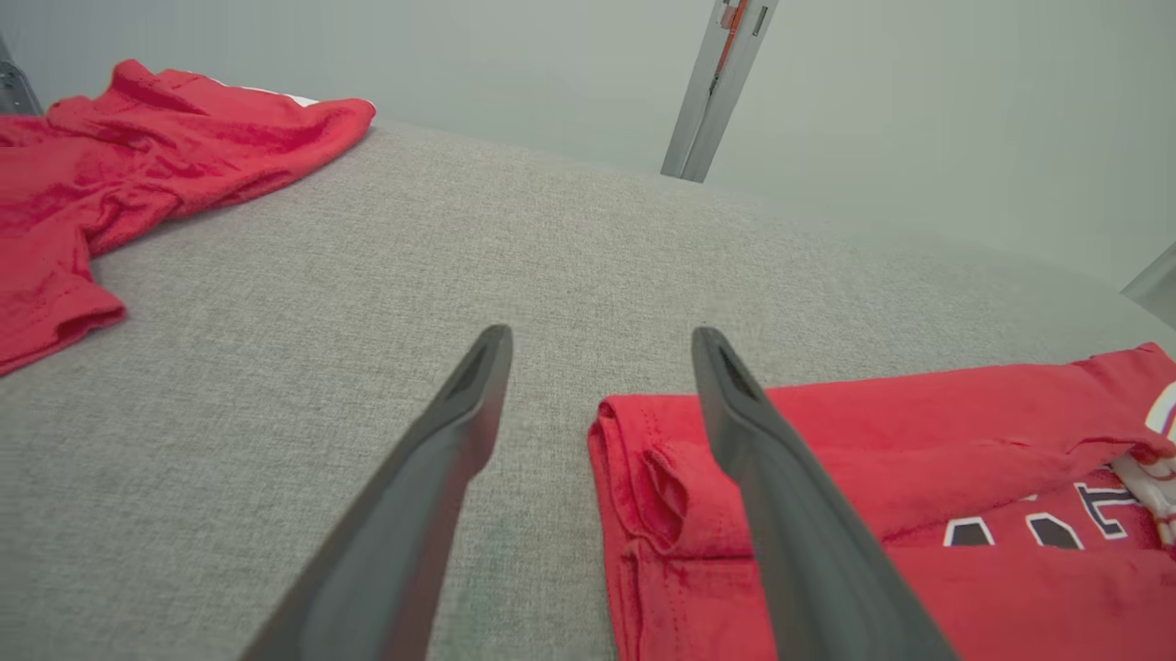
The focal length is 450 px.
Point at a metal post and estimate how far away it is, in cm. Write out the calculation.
Pixel: (718, 91)
Opposite edges: (690, 77), (740, 94)
Size in pixels = √((740 - 690)² + (94 - 77)²) = 53 px
Physical size ≈ 7.8 cm
Depth = focal length × physical size / size in pixels = 450 × 7.8 / 53 = 66.2 cm
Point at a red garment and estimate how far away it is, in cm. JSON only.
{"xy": [139, 155], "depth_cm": 22.4}
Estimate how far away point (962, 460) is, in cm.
19.1
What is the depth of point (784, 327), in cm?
25.4
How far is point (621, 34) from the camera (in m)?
0.592
